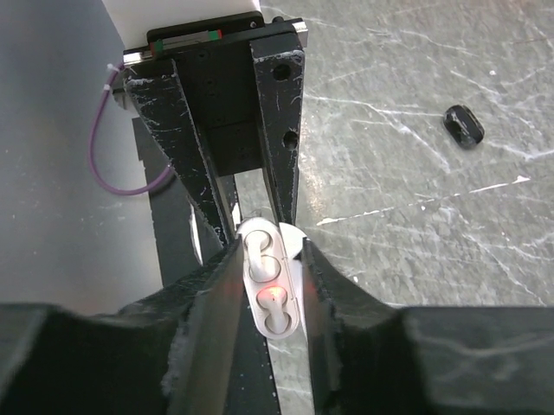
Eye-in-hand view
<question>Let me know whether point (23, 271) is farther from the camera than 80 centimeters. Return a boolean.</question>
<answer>false</answer>
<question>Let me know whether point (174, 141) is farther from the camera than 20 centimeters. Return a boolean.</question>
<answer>false</answer>
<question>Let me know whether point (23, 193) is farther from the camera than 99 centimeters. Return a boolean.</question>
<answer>false</answer>
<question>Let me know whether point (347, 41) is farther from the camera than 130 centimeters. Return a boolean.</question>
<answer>false</answer>
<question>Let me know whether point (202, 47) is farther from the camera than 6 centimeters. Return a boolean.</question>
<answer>true</answer>
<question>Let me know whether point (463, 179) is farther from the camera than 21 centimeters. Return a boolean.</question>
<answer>true</answer>
